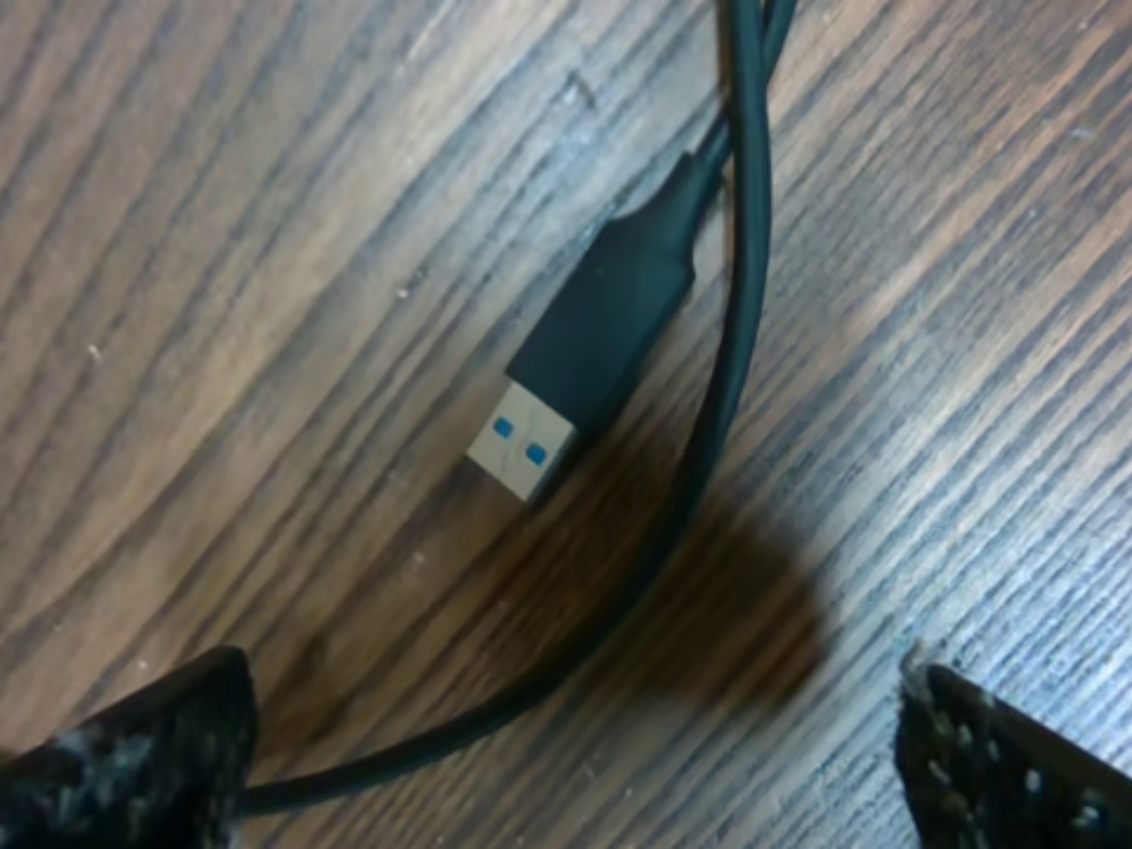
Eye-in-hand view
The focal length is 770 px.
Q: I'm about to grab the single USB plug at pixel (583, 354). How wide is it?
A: about 1.5 centimeters
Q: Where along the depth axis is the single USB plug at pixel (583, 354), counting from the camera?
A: about 10.7 centimeters
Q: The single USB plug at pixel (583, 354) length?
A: about 5.2 centimeters
